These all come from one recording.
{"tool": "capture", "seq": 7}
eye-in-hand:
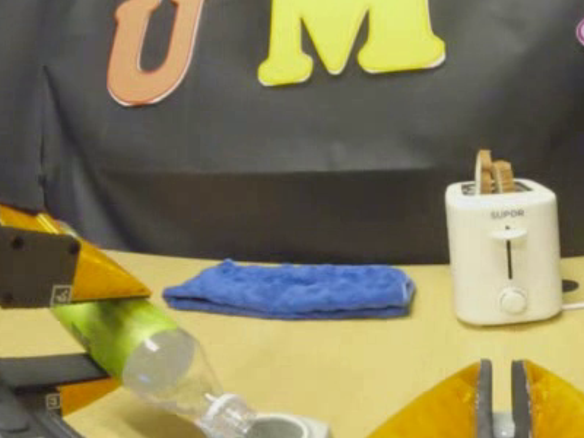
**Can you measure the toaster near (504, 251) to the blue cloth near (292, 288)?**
30.6 centimetres

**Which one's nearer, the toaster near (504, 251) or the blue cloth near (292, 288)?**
The toaster

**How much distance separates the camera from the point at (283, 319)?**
61.1 centimetres

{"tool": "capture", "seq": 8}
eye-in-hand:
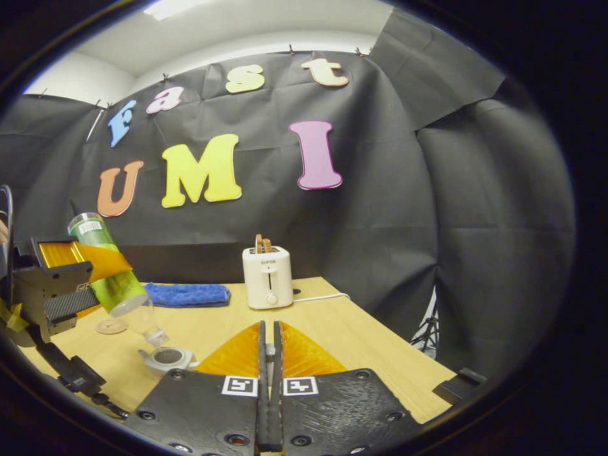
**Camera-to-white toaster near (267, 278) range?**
49.5 centimetres

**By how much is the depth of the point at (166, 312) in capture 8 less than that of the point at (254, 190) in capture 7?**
43.1 centimetres

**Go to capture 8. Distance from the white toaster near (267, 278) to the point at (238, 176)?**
46.6 centimetres

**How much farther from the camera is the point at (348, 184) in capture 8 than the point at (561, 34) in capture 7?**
17.4 centimetres

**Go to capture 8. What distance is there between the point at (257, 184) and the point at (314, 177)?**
21.2 centimetres

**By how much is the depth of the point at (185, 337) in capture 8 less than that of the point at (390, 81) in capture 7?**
40.4 centimetres

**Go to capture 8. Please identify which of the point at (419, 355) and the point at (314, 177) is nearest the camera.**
The point at (419, 355)

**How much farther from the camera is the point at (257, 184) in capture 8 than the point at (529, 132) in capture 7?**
10.0 centimetres

